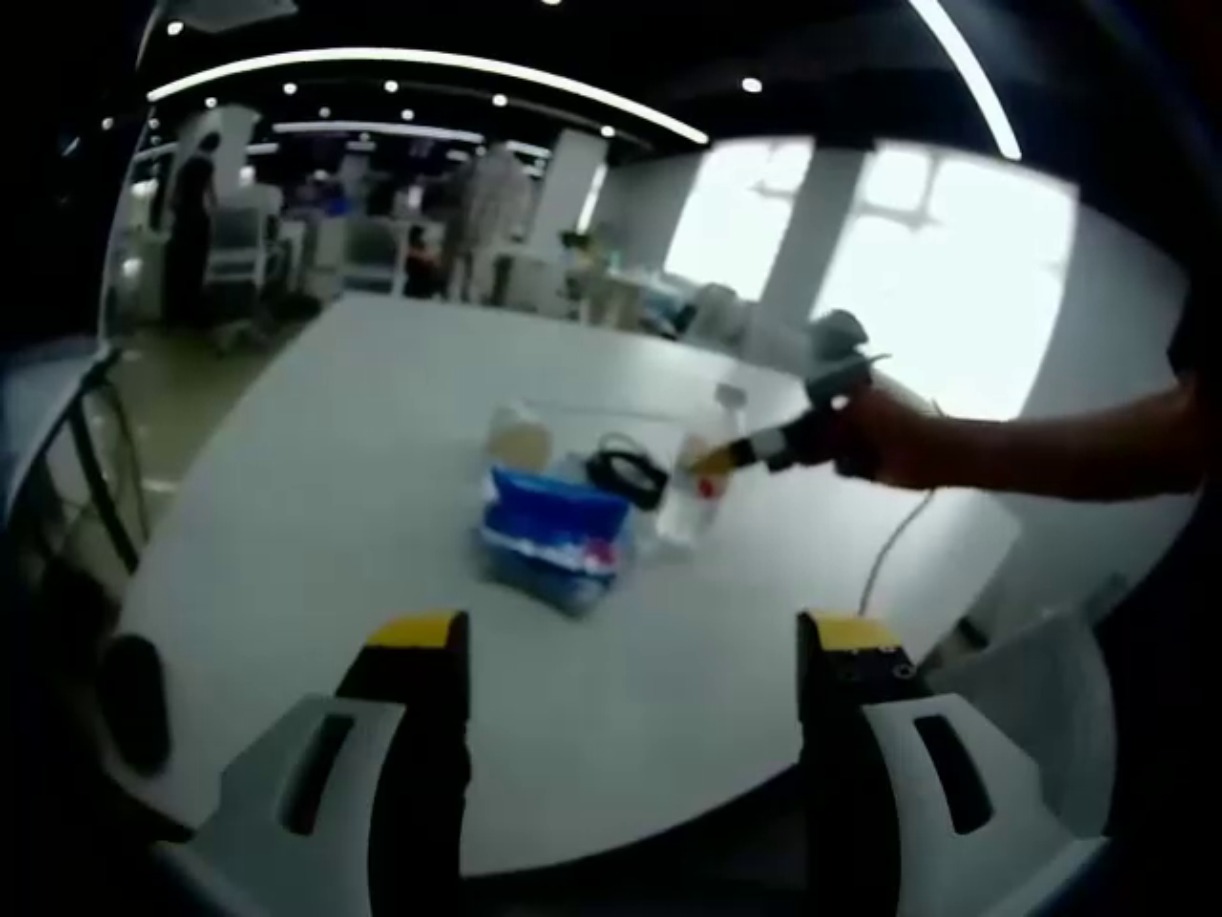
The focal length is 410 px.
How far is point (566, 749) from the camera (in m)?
0.200
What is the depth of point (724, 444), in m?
0.357
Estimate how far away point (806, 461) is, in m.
0.322
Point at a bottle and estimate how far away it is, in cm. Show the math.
Position in the image: (694, 497)
Opposite edges: (678, 544), (731, 386)
Span in the image = √((731 − 678)² + (544 − 386)²) = 167 px
Actual span ≈ 16.7 cm
Distance from the camera = focal length × actual span ÷ span in the image = 410 × 16.7 ÷ 167 = 41.0 cm
